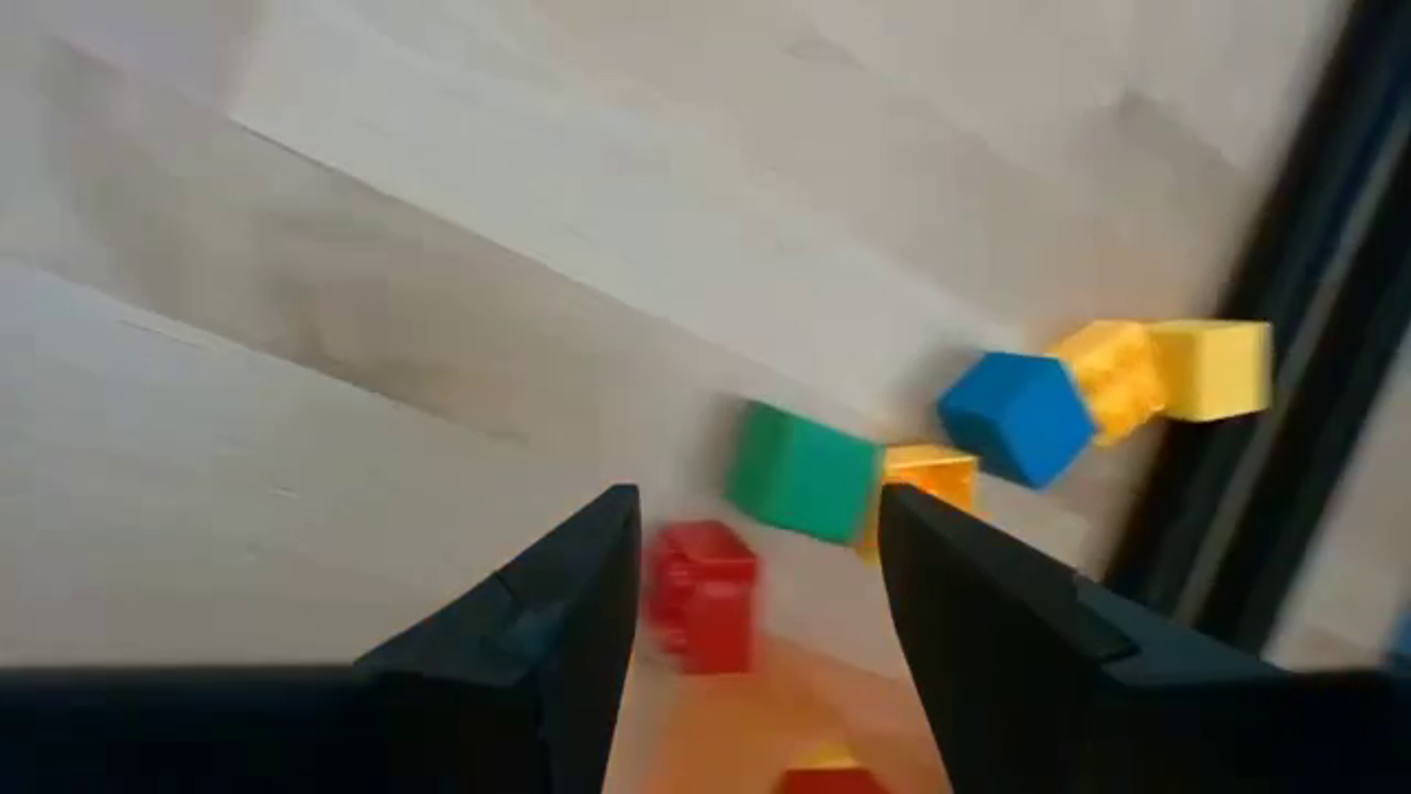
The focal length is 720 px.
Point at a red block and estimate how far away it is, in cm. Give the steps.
Location: (702, 563)
Endpoints: (702, 521), (702, 673)
Apparent span = 673 - 521 = 152 px
Actual span: about 4.2 cm
Depth = focal length * actual span / apparent span = 720 * 4.2 / 152 = 19.9 cm
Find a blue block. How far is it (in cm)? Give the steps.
Location: (1017, 417)
Endpoints: (972, 367), (1066, 466)
Apparent span = sqrt((1066 - 972)^2 + (466 - 367)^2) = 137 px
Actual span: about 4.2 cm
Depth = focal length * actual span / apparent span = 720 * 4.2 / 137 = 22.1 cm
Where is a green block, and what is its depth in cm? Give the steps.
Location: (801, 484)
Endpoints: (786, 527), (818, 424)
Apparent span = sqrt((818 - 786)^2 + (527 - 424)^2) = 108 px
Actual span: about 2.9 cm
Depth = focal length * actual span / apparent span = 720 * 2.9 / 108 = 19.3 cm
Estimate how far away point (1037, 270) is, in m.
0.24
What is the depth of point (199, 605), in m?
0.18
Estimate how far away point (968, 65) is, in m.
0.22
